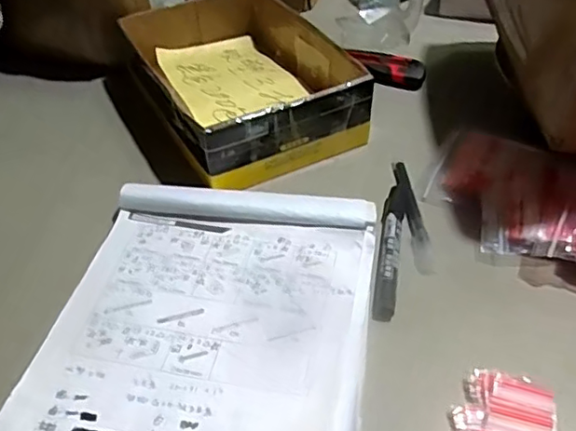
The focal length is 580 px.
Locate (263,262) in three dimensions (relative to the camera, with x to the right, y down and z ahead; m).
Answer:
(-0.020, 0.038, 0.461)

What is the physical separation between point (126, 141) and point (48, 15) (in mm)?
181

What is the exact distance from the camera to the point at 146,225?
1.616 feet

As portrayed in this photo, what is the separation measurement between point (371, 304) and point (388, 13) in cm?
47.7

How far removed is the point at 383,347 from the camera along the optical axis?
41.2 centimetres

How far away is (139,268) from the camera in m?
0.460

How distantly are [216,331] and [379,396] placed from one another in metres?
0.121

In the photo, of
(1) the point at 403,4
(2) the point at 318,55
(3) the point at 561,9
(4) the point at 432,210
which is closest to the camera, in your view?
(3) the point at 561,9

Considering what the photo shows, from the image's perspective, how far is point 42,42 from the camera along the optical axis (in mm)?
679

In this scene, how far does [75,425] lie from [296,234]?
0.717 ft

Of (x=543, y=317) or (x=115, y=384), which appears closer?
(x=115, y=384)

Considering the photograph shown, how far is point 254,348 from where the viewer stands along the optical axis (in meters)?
0.408

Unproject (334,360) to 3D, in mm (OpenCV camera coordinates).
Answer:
(31, 100, 401)

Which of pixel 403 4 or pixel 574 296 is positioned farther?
pixel 403 4

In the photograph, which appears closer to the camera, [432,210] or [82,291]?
[82,291]

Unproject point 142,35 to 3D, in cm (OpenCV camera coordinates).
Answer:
(-16.2, -20.0, 64.6)

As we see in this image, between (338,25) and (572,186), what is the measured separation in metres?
0.396

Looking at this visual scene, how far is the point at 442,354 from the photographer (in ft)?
1.359

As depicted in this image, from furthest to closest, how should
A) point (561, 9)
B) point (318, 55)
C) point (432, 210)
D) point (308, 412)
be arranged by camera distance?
point (318, 55)
point (432, 210)
point (561, 9)
point (308, 412)

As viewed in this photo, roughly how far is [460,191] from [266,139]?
174 mm

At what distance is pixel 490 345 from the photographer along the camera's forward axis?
1.392 feet

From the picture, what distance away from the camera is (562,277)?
0.458 meters

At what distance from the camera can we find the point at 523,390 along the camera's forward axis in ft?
1.224
